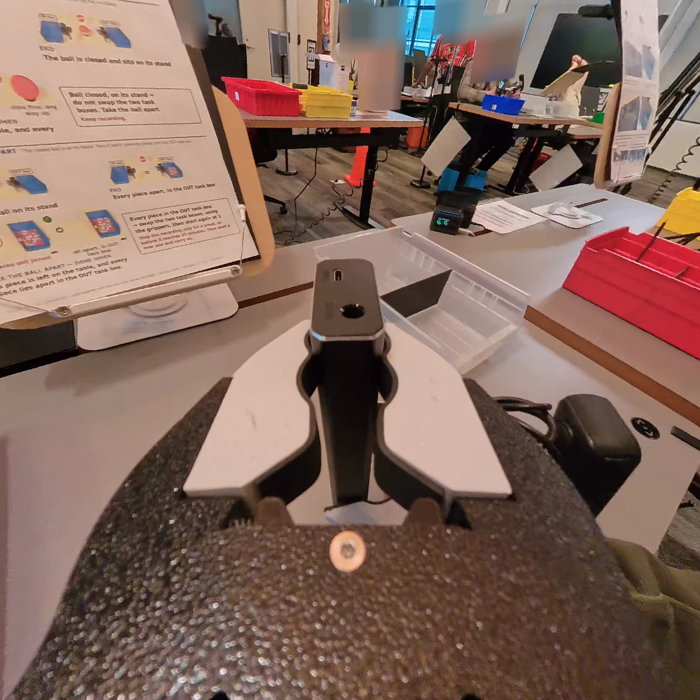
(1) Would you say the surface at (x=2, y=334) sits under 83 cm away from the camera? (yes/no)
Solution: yes
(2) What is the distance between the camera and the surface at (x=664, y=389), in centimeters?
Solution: ~46.0 cm
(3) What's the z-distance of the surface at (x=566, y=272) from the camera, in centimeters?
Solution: ~71.0 cm
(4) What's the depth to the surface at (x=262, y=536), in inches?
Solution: ~2.0 in
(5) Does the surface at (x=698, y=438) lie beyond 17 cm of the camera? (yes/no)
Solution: yes
